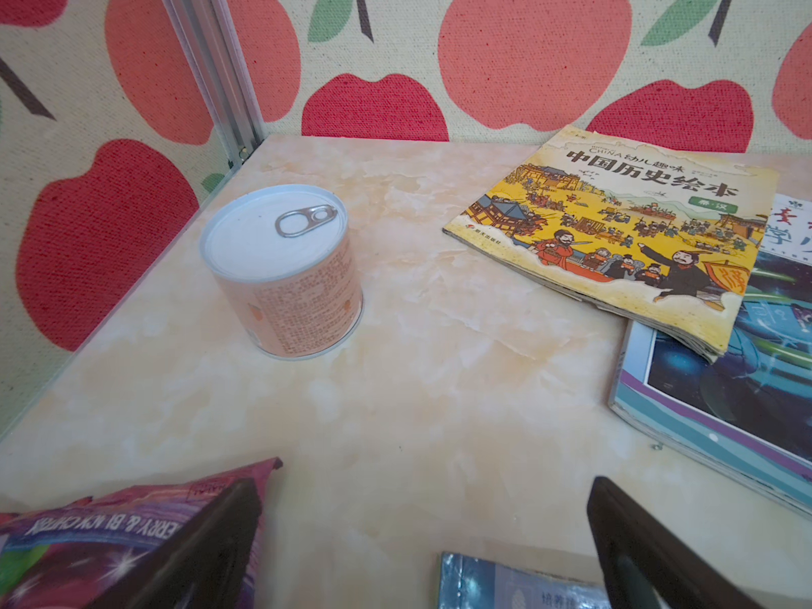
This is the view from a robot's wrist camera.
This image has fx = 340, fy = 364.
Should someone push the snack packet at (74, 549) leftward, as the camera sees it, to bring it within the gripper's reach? no
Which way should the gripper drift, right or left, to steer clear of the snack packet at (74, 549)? right
